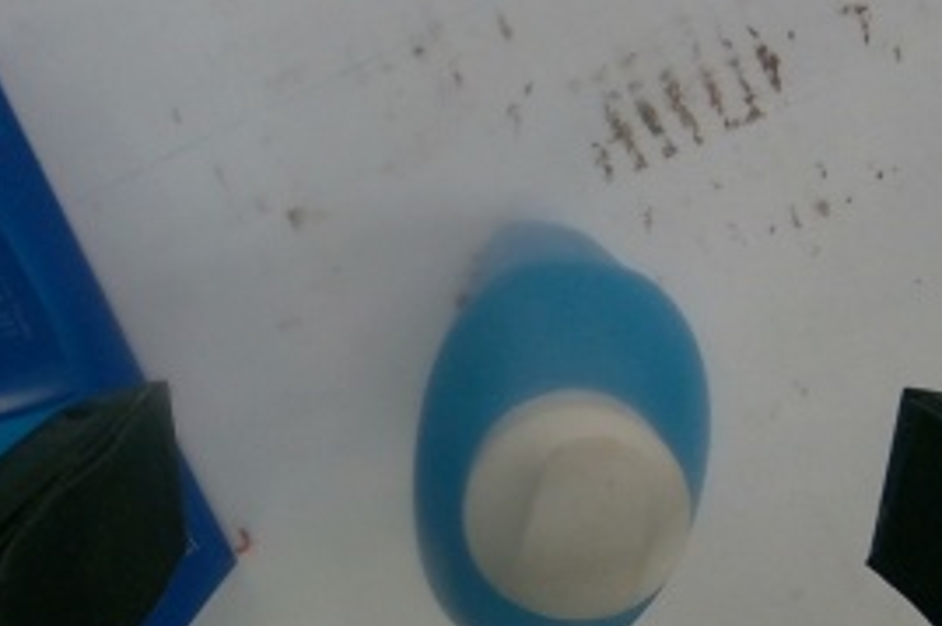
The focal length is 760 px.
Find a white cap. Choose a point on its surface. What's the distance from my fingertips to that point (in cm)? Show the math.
Where the fingertips would meet: pixel (513, 411), depth ≈ 11.4 cm
White cap: pixel (579, 505), depth ≈ 10.8 cm
Forward = object depth - fingertip depth = 10.8 - 11.4 = -0.6 cm
Right of the fingertips ≈ 0.9 cm
Down from the fingertips ≈ 1.3 cm
Total distance = √(forward² + right² + down²) = √((-0.6)² + 0.9² + 1.3²) = 1.7 cm
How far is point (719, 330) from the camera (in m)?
0.29
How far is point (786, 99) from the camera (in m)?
0.27
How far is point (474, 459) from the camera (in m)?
0.12
